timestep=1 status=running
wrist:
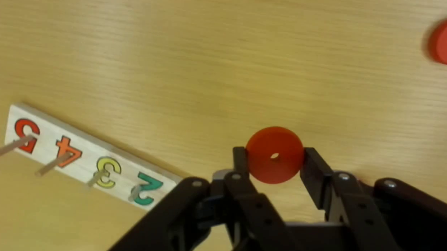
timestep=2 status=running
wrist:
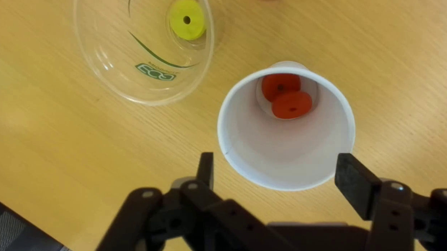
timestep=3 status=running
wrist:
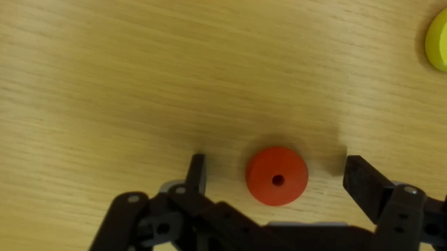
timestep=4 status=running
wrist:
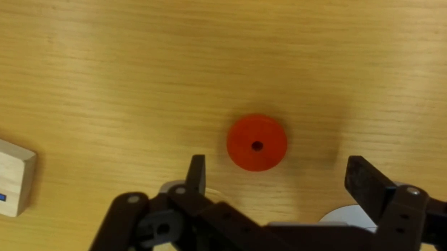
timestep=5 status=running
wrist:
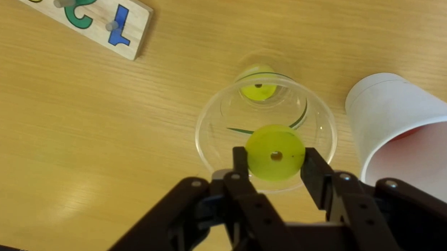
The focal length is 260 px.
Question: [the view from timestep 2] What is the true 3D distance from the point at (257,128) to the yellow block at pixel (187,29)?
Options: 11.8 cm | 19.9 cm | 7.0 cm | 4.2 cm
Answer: 11.8 cm

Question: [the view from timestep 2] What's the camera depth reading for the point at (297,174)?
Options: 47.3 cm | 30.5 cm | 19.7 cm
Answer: 19.7 cm

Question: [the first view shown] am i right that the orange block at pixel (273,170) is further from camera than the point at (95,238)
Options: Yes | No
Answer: No

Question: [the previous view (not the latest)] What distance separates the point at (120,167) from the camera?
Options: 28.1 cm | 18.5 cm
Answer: 18.5 cm

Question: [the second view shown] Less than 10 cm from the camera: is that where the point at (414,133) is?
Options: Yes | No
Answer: No

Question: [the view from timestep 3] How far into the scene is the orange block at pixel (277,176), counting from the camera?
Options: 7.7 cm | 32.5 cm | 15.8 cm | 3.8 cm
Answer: 15.8 cm

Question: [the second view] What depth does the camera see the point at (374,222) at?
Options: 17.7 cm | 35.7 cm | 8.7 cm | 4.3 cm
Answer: 8.7 cm

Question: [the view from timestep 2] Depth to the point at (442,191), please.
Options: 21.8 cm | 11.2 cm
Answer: 11.2 cm

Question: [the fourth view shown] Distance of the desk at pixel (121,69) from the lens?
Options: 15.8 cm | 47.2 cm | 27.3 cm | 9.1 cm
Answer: 15.8 cm

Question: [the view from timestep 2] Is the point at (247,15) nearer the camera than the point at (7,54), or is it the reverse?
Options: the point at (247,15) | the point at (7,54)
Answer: the point at (247,15)

